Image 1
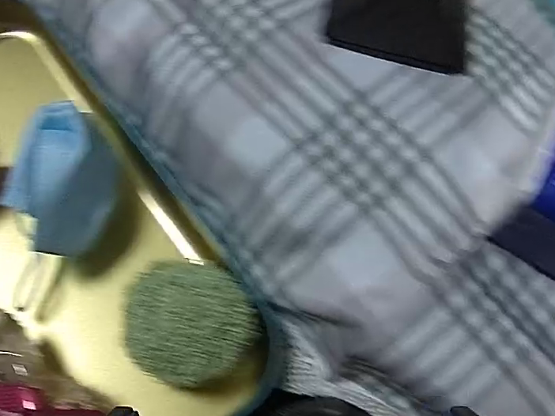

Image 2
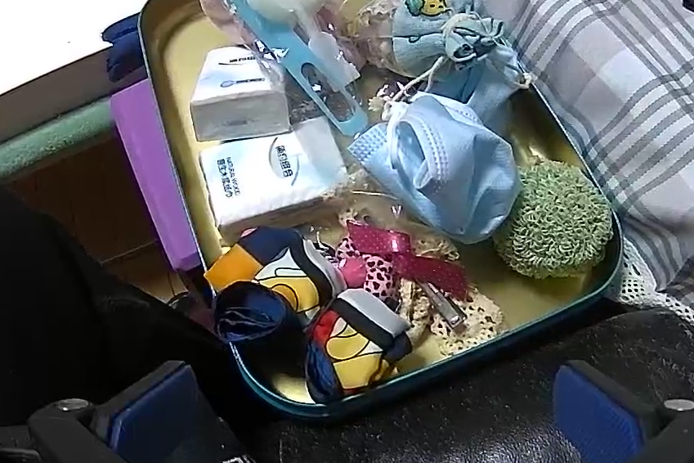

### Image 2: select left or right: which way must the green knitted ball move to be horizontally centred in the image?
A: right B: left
B

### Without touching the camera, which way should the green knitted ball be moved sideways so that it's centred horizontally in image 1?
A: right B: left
A

